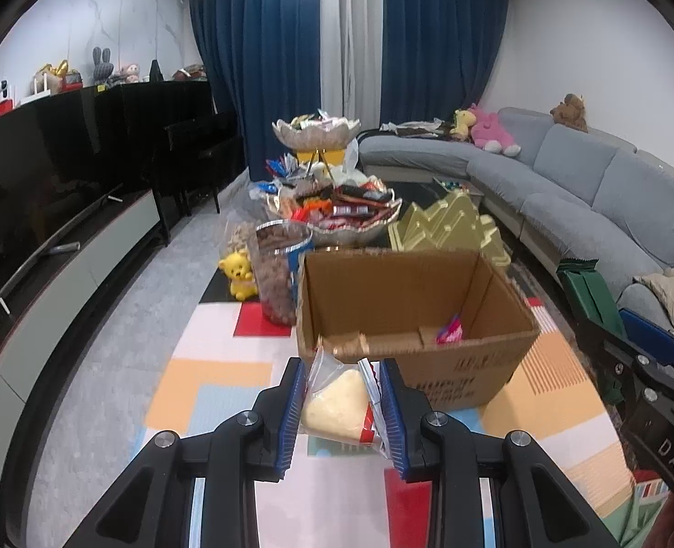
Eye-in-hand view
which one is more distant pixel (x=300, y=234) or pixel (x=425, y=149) pixel (x=425, y=149)
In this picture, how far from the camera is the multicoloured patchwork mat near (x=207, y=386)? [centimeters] 34.5 cm
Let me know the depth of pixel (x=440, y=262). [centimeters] 34.0 cm
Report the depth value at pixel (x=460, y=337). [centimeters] 34.0 cm
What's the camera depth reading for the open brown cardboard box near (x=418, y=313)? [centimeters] 39.0 cm
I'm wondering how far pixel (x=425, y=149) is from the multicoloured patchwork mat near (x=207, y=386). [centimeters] 190.5 cm
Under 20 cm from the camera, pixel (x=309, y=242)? no
